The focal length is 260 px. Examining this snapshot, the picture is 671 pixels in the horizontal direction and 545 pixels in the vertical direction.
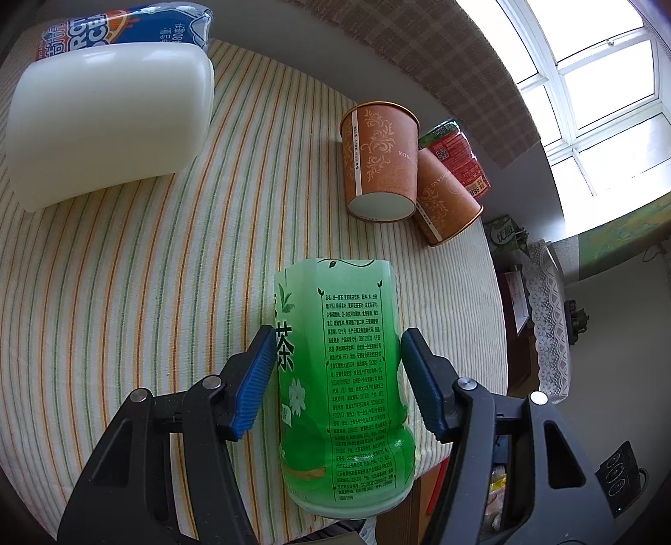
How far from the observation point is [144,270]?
0.104m

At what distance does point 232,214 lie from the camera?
0.471ft

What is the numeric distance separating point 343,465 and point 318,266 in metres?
0.080

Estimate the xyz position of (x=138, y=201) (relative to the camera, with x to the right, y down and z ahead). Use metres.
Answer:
(-0.106, -0.038, 0.108)

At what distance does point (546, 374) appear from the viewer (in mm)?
832

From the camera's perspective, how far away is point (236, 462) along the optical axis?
0.103m

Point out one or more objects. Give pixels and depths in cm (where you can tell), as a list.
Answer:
- cut tea bottle (341, 371): 9.3 cm
- white cup (107, 124)
- blue-labelled cup (123, 27)

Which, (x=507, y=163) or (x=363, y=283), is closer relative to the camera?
(x=363, y=283)

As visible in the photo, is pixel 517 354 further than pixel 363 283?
Yes

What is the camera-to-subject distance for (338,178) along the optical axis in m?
0.212

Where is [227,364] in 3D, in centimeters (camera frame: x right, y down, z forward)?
(-3.9, 3.4, 8.7)

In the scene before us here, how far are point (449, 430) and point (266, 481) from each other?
0.110 m

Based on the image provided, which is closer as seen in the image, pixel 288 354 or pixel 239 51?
pixel 288 354

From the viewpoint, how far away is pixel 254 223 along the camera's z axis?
15.1 centimetres

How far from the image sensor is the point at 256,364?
0.089 meters

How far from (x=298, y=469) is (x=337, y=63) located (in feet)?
1.279

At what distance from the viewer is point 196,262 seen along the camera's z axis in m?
0.123

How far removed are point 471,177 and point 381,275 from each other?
22.8 cm
